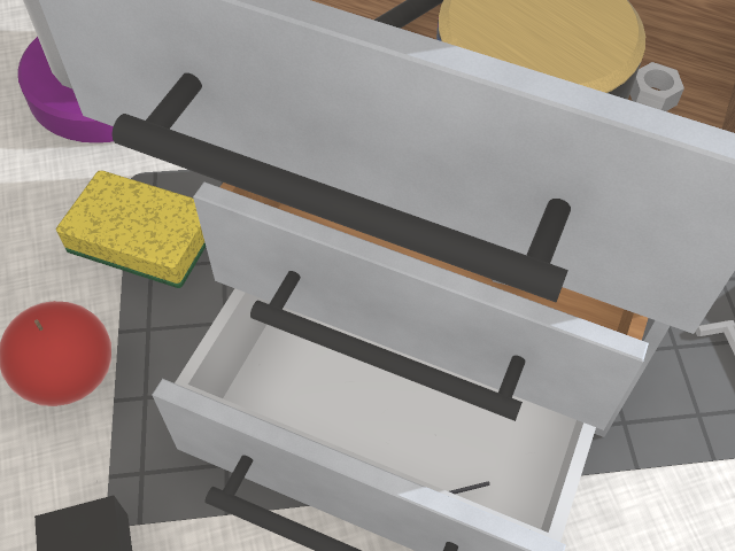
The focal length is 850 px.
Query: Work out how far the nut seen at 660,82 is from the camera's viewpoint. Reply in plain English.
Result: Relative to the camera, the nut seen at 660,82 sits at a depth of 367 mm.
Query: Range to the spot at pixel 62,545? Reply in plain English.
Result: The depth of the spot at pixel 62,545 is 528 mm.
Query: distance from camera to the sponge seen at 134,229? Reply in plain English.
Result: The sponge seen at 134,229 sits 671 mm from the camera.
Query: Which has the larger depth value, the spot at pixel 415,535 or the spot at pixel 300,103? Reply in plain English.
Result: Comparing how far the spot at pixel 415,535 and the spot at pixel 300,103 are from the camera, the farther is the spot at pixel 415,535.
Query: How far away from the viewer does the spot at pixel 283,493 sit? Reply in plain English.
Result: From the look of it, the spot at pixel 283,493 is 572 mm from the camera.
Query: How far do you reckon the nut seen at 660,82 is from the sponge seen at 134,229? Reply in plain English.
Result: Taking depth into account, the nut seen at 660,82 and the sponge seen at 134,229 are 434 mm apart.
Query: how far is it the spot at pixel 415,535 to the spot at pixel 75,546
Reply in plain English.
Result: The distance of the spot at pixel 415,535 from the spot at pixel 75,546 is about 206 mm.
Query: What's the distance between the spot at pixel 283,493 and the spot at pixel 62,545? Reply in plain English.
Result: Between the spot at pixel 283,493 and the spot at pixel 62,545, the distance is 137 mm.
